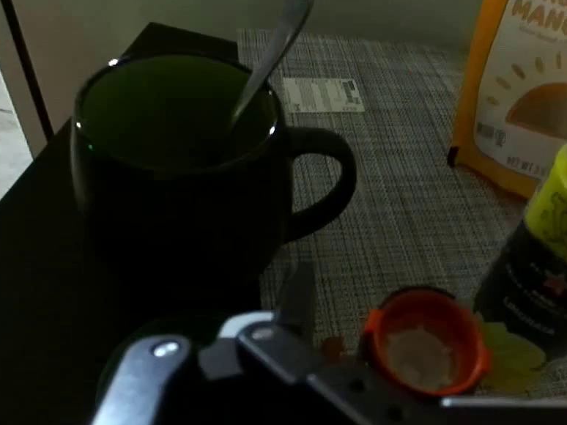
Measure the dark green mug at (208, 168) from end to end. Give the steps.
Physical size ≈ 13.7 cm
Edges: (71, 153), (355, 185)
Size in the image = √((355 - 71)² + (185 - 153)²) = 286 px
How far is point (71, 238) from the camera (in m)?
0.307
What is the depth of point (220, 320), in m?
0.282
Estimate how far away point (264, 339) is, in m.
0.112
